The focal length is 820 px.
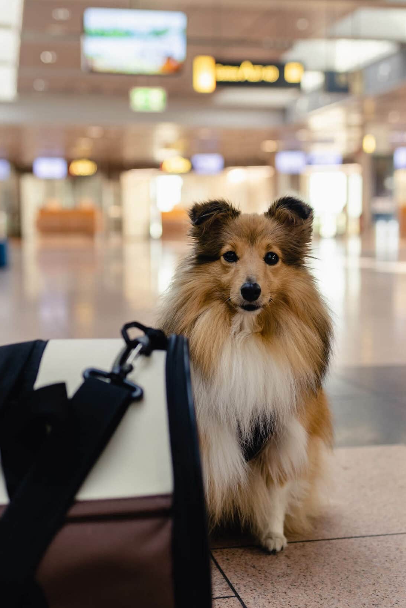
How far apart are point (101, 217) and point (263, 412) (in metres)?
43.0

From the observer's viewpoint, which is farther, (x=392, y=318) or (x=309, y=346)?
(x=392, y=318)

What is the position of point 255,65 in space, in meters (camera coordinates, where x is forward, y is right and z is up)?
(15.07, 0.97, 4.36)

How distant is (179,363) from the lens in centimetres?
146

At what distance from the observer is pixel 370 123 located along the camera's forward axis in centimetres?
2690

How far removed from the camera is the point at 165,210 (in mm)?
42221

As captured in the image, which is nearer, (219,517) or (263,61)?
(219,517)

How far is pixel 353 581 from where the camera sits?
212cm

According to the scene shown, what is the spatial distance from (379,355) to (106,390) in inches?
172

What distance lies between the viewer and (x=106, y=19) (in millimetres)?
13133

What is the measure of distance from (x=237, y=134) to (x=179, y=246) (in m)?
7.06

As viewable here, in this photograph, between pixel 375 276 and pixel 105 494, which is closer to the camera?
pixel 105 494

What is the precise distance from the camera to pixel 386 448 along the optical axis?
133 inches

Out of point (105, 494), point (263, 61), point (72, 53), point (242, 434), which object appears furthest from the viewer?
point (72, 53)

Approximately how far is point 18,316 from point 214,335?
215 inches

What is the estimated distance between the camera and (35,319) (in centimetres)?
708

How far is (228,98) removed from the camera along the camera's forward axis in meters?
27.8

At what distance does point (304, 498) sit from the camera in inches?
96.9

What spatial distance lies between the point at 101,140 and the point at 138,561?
32107 mm

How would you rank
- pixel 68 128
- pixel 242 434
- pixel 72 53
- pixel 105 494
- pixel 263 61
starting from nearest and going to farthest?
pixel 105 494, pixel 242 434, pixel 263 61, pixel 72 53, pixel 68 128

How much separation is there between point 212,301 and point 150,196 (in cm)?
4545

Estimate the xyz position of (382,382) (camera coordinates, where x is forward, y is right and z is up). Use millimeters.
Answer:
(4683, 1027, -450)

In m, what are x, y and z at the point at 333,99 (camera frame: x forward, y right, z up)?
(24.01, 3.80, 5.98)
